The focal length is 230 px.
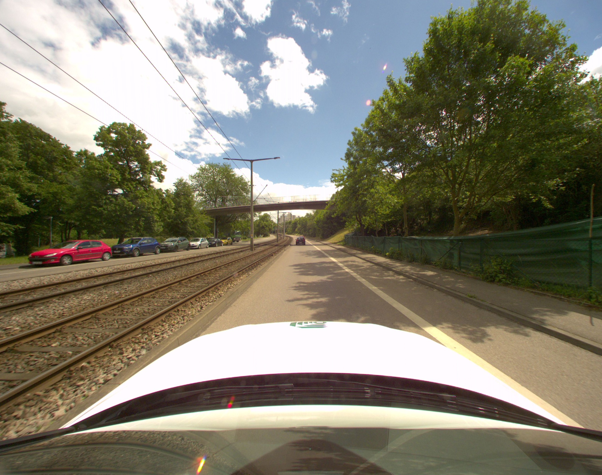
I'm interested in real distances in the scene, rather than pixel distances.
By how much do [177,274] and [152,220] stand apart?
55.7 ft

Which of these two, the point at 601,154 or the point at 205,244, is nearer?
the point at 601,154

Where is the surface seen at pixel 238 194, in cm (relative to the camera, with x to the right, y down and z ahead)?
(-1473, -912, 4940)

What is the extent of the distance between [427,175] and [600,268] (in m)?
6.01

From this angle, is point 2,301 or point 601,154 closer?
point 2,301

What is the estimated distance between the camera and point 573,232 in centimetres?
489

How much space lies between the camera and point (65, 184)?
2335cm

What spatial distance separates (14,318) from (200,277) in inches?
196

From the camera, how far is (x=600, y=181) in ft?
46.3

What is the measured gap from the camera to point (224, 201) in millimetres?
50665

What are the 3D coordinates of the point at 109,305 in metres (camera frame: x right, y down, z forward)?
(-4.40, 1.55, 5.07)

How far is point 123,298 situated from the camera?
592 cm

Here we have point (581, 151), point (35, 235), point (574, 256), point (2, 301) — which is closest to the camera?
point (574, 256)

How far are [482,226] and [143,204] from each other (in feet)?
115

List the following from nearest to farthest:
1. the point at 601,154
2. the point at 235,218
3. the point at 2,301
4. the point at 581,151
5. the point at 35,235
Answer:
the point at 2,301
the point at 581,151
the point at 601,154
the point at 35,235
the point at 235,218

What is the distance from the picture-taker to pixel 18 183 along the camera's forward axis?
1272 cm

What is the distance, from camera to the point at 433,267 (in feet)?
32.2

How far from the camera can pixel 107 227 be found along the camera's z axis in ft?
77.7

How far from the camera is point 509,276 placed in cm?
637

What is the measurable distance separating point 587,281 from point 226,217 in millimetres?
50703

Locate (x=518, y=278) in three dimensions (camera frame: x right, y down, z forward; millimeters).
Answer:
(5600, 1094, 5916)

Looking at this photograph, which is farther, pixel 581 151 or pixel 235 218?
pixel 235 218

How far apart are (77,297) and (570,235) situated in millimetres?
12034
